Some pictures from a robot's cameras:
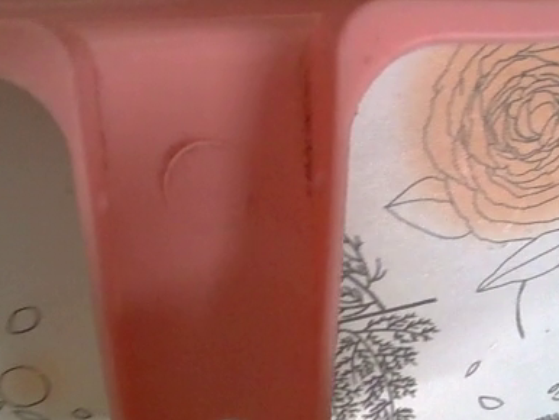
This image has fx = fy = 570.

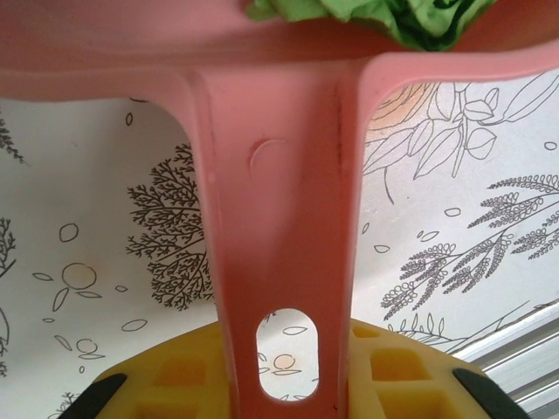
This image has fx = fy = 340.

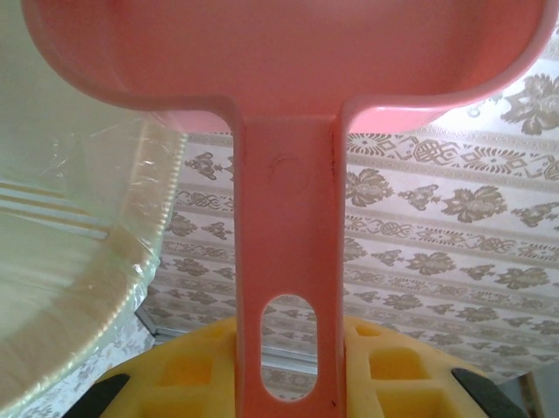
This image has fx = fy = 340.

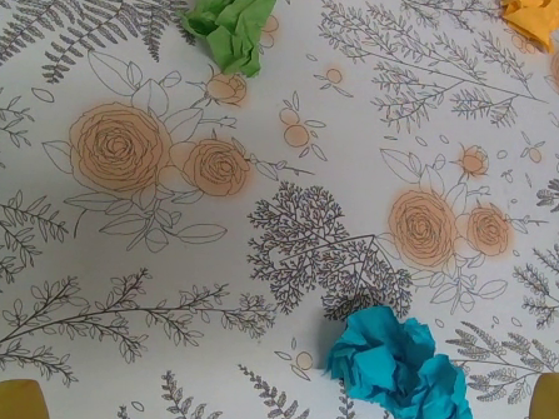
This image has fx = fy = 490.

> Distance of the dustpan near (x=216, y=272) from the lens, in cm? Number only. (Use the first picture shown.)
6.2
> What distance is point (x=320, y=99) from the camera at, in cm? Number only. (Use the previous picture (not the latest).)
11.3
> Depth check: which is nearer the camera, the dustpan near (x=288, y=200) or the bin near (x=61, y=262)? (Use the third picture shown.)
dustpan
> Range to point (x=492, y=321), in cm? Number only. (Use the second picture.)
12.7
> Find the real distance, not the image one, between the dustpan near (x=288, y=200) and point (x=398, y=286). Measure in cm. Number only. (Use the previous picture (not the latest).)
56.3
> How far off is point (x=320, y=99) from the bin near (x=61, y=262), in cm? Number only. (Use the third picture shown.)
12.1
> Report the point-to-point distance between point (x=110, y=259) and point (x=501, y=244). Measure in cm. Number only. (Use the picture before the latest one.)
48.3
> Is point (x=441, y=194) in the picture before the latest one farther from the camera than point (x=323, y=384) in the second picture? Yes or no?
yes
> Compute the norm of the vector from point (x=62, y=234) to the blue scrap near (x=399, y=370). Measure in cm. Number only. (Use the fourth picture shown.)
14.8
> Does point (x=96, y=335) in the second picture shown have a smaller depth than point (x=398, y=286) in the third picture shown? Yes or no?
yes
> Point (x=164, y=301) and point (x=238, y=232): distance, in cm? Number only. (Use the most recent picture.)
4.2
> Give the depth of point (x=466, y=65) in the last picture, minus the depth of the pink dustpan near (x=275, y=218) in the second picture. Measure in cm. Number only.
22.5
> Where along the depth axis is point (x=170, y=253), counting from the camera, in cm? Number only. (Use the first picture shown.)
6.1
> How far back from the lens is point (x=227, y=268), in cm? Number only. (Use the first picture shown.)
6.2
